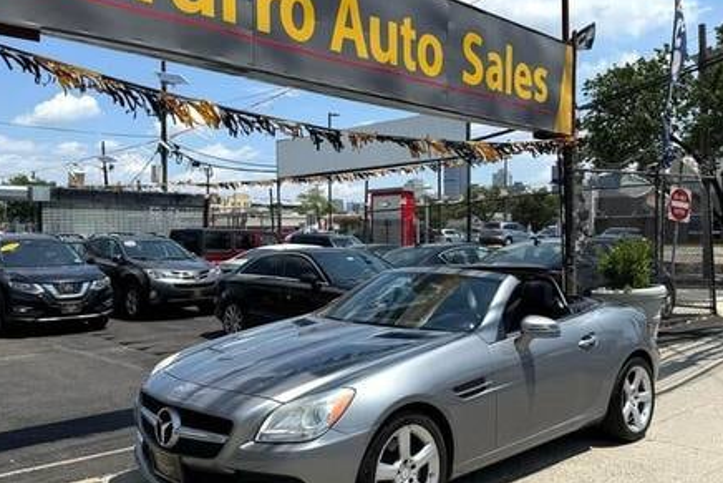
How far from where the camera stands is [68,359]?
10485mm

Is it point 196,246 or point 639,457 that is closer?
point 639,457

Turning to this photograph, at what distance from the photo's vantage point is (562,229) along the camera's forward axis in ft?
36.7

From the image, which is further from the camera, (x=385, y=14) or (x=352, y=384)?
(x=385, y=14)

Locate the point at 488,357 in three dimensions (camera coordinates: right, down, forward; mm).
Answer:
(786, 719, 5046)

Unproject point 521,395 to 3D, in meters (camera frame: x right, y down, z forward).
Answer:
(1.03, 0.99, 5.23)

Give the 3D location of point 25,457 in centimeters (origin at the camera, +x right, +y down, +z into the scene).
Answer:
(-252, 162, 605)

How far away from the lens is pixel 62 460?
594 centimetres

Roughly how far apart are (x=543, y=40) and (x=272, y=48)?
484cm

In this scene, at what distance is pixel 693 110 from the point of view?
2715 centimetres

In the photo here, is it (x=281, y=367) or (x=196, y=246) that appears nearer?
(x=281, y=367)

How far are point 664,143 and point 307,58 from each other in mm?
10460

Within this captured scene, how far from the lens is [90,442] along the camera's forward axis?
645 centimetres

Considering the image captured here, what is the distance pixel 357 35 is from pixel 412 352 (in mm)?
3872

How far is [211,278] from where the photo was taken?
50.8 feet

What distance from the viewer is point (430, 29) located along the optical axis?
8533 mm

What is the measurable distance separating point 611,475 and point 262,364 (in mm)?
2530

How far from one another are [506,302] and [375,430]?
1710mm

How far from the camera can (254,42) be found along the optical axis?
6.73m

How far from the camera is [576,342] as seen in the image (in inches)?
230

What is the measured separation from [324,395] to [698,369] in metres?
6.97

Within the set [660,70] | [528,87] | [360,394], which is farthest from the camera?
[660,70]

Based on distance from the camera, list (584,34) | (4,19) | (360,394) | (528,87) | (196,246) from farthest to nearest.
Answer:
(196,246) > (584,34) > (528,87) > (4,19) > (360,394)
